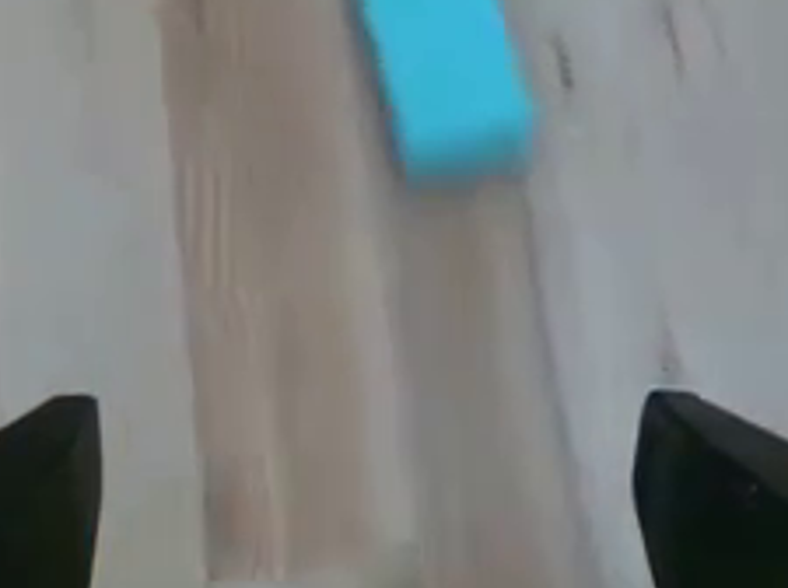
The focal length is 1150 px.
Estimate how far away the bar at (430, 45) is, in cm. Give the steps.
Physical size ≈ 3.1 cm
Edges: (369, 62), (504, 25)
Apparent size = sqrt((504 - 369)^2 + (62 - 25)^2) = 140 px
Distance = focal length * physical size / apparent size = 1150 * 3.1 / 140 = 25.5 cm
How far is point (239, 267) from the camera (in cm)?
25.8
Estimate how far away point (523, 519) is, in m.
0.238
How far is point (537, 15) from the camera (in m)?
0.272
